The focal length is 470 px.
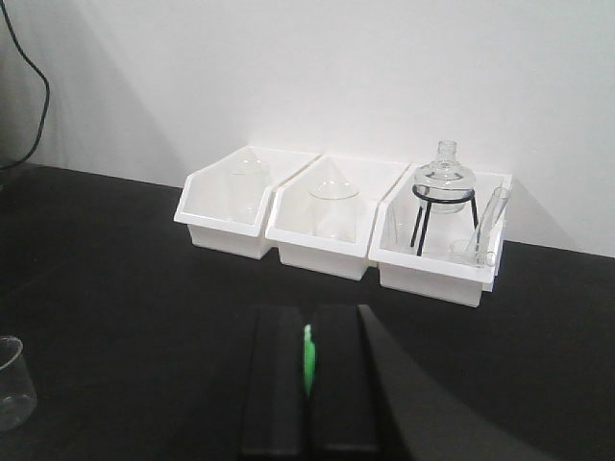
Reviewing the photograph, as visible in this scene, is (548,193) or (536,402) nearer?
(536,402)

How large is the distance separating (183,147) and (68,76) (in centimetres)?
30.2

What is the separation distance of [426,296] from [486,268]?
0.311ft

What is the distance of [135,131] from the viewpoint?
1.003 meters

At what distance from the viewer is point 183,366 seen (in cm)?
52.0

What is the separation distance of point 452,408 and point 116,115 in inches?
41.28

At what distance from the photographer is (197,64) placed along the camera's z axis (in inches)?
34.62

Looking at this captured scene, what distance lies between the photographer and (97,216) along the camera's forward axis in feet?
2.906

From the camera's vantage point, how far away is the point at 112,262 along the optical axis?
2.385 ft

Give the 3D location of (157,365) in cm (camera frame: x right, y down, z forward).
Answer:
(-16.2, 16.5, 52.2)

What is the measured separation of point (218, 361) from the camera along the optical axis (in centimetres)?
52.7

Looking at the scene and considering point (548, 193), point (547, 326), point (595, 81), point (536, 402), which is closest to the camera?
point (536, 402)

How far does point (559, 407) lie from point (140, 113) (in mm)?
873

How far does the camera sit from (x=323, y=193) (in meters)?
0.709

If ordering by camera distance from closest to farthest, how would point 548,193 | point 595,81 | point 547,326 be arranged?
1. point 547,326
2. point 595,81
3. point 548,193

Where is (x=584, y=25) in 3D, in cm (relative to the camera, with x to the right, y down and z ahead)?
(35.9, -24.4, 61.5)

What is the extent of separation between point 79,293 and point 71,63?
0.578m

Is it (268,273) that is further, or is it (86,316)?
(268,273)

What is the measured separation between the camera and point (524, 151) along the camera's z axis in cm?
70.5

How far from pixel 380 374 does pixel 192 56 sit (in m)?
0.881

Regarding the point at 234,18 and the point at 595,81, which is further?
the point at 234,18

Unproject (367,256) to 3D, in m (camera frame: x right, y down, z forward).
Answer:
(0.082, 0.056, 0.629)

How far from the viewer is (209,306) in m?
0.619
